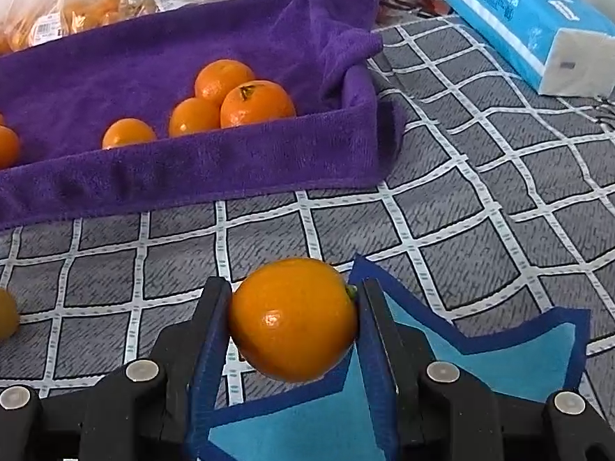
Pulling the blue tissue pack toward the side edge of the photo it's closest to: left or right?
right
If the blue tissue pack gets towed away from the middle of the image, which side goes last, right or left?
left
